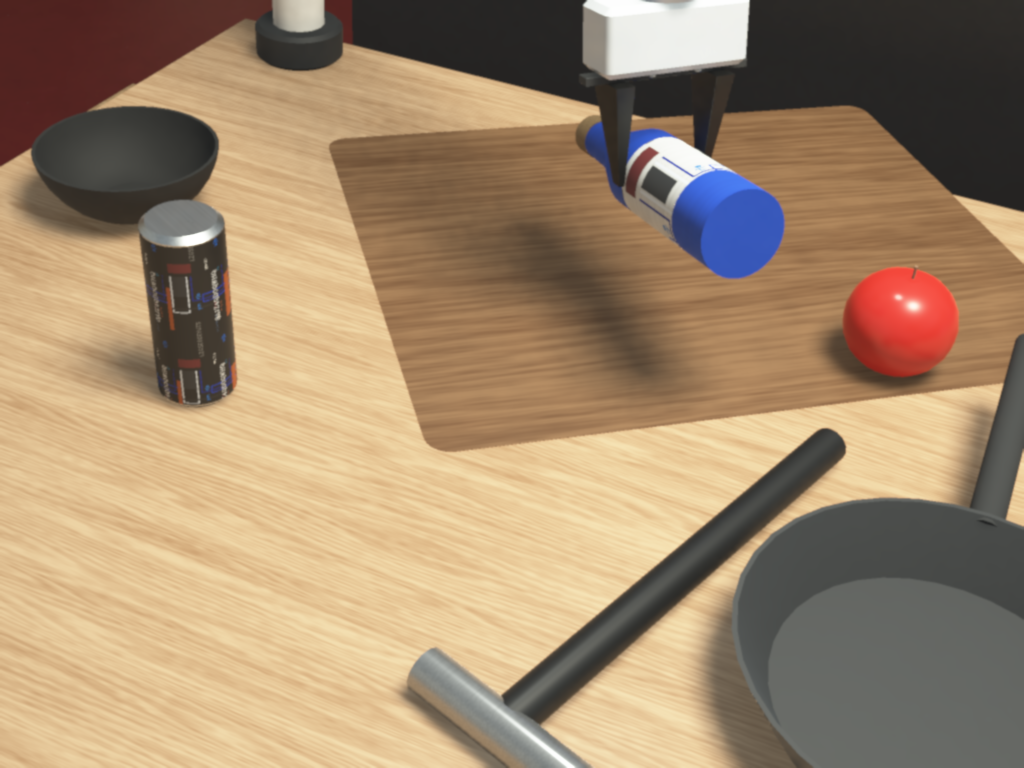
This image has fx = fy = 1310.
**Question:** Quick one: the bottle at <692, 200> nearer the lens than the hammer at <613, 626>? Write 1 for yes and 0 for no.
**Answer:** 0

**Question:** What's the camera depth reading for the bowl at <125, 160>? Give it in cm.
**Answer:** 111.7

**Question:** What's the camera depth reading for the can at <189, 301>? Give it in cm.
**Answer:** 82.9

